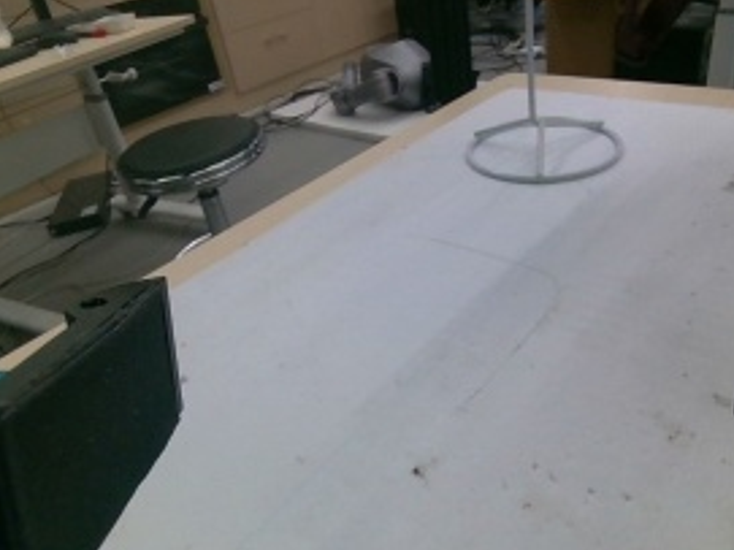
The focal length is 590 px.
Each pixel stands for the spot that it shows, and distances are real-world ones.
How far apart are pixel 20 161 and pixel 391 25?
2244 millimetres

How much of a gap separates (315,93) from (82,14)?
1.347 meters

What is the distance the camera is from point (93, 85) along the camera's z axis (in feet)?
5.939

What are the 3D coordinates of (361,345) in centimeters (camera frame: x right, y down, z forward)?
(-0.3, 4.1, 34.6)

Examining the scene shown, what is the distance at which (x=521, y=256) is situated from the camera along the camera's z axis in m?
0.394

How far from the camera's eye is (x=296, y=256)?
44.4cm

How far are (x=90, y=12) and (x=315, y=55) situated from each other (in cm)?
150.5

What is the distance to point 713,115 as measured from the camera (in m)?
0.532

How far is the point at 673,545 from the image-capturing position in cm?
21.7

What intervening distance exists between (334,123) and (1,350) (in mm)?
1501

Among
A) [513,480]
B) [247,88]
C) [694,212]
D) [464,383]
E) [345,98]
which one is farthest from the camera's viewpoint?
[247,88]

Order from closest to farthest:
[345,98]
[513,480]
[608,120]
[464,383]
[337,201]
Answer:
[513,480] → [464,383] → [337,201] → [608,120] → [345,98]

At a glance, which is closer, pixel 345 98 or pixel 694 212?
pixel 694 212

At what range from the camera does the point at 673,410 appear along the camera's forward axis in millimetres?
268

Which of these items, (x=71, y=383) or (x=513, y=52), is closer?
(x=71, y=383)

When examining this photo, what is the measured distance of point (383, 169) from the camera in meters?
0.547

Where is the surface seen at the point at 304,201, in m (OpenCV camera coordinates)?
(-0.058, -0.069, 0.560)

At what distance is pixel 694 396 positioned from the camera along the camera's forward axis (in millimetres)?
271

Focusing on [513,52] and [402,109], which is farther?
[513,52]

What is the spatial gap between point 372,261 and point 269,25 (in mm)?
2728

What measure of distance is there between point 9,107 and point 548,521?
7.397 feet

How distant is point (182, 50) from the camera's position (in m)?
2.663

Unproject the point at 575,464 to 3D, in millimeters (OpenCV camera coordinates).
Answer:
(92, 83, 253)
